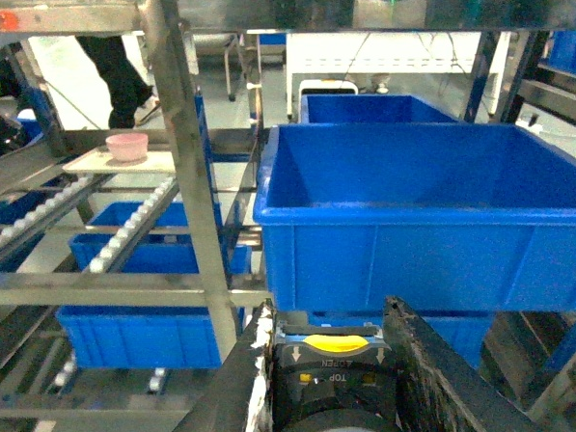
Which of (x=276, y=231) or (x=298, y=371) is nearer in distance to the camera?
(x=298, y=371)

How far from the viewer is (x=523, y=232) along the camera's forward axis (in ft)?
1.486

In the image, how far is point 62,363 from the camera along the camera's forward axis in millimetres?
1020

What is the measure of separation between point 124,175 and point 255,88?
0.446 metres

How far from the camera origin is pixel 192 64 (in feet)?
1.323

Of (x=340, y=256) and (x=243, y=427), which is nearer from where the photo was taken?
(x=243, y=427)

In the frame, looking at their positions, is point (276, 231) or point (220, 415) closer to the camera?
point (220, 415)

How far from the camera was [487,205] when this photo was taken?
800 millimetres

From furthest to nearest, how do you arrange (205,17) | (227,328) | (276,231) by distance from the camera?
1. (227,328)
2. (276,231)
3. (205,17)

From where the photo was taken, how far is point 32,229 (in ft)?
2.680

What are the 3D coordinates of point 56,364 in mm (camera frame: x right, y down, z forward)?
(-612, 395, 1025)

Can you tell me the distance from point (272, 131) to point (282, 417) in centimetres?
67.9

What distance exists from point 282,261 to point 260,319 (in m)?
0.423

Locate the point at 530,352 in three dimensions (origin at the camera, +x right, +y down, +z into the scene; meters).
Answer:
(0.616, 0.348, 0.962)

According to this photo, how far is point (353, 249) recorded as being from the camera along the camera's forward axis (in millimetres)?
480

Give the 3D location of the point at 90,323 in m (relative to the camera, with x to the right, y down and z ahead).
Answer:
(-0.439, 0.239, 0.862)

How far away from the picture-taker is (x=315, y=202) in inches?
32.26

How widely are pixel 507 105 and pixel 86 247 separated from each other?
1290 mm

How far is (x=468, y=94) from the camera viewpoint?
110.7 cm

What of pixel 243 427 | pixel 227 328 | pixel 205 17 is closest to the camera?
pixel 243 427

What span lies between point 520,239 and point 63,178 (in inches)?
47.29

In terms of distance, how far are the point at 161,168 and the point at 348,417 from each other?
1.097 metres

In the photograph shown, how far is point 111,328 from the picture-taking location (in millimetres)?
863
